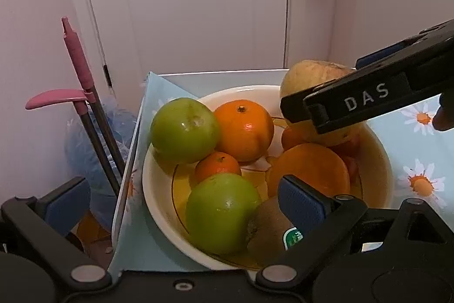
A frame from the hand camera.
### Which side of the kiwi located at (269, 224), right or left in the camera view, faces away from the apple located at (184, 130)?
Right.

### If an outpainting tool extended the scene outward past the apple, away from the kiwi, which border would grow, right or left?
Left.

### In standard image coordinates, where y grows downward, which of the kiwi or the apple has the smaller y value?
The apple.

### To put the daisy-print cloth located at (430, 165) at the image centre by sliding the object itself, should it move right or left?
Left.

